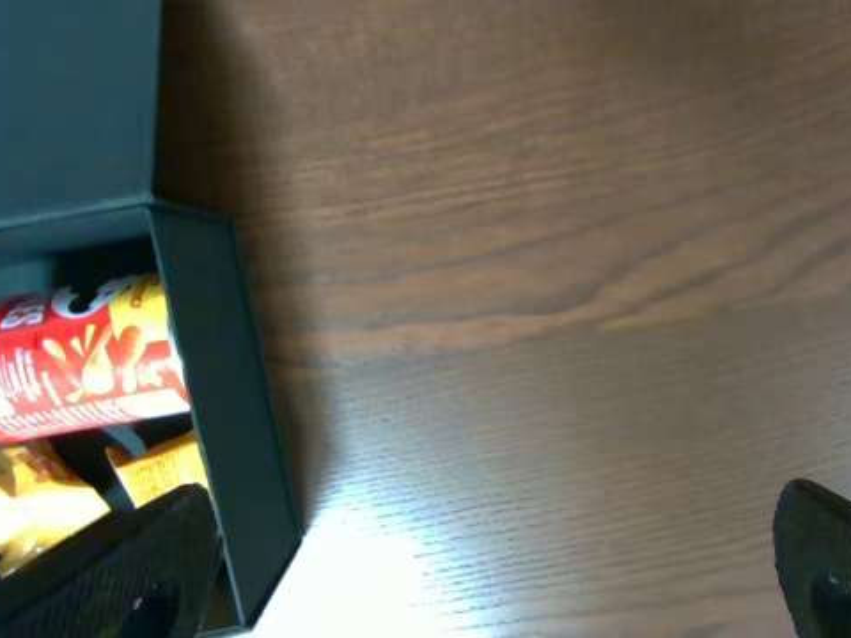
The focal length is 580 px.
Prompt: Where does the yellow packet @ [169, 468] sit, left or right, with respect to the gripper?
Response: Left.

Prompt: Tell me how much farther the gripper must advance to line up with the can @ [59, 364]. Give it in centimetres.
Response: 11.4 centimetres.

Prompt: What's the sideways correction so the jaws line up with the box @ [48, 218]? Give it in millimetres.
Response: Left 162 millimetres.

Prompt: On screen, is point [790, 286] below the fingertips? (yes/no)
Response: No.

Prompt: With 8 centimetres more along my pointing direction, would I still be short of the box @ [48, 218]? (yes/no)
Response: Yes.

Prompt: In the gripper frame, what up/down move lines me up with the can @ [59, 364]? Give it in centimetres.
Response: Down 3.4 centimetres.

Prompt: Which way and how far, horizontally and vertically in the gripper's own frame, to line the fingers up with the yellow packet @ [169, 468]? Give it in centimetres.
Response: Left 13.9 centimetres, down 9.3 centimetres.

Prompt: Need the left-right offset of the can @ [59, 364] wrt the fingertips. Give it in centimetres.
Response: Left 16.1 centimetres.

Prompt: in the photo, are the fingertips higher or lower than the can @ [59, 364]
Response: Lower.

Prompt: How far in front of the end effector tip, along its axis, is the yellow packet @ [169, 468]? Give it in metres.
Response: 0.127 metres.

